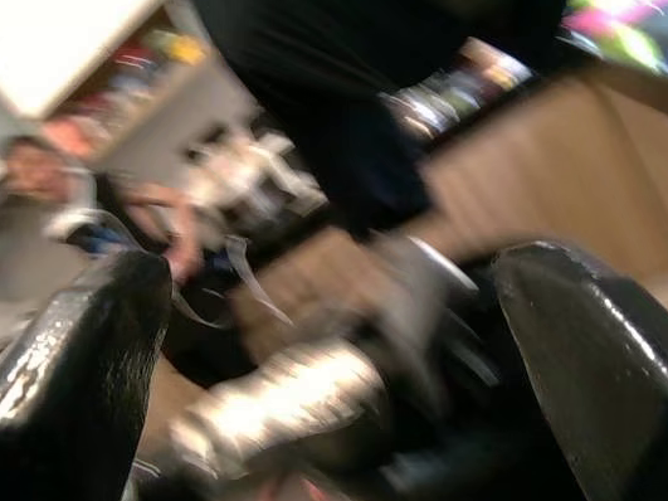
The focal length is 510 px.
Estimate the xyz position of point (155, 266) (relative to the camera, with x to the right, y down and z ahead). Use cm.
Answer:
(-3.3, 0.3, 9.3)

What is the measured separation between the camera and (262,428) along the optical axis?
0.283 meters

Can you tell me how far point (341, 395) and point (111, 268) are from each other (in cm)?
21.4

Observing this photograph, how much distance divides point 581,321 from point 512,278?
2.4 centimetres

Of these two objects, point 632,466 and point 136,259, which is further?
point 136,259

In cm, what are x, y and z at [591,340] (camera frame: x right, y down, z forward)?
(3.6, 1.3, 7.1)

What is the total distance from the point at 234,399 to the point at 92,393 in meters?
0.249

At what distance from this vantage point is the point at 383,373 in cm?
28.1

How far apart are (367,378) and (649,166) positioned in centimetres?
85.9

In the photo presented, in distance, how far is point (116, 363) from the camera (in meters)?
0.072

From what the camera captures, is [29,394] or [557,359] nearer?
[29,394]

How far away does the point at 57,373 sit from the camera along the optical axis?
61mm

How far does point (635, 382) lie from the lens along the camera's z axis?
64 millimetres

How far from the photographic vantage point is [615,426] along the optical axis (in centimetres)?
6.9

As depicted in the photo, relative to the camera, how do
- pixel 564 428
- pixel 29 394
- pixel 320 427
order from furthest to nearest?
1. pixel 320 427
2. pixel 564 428
3. pixel 29 394

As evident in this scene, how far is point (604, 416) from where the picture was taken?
71 mm

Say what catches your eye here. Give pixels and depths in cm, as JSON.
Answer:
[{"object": "wooden floor", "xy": [633, 122], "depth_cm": 89.6}]

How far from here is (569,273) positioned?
0.077 meters
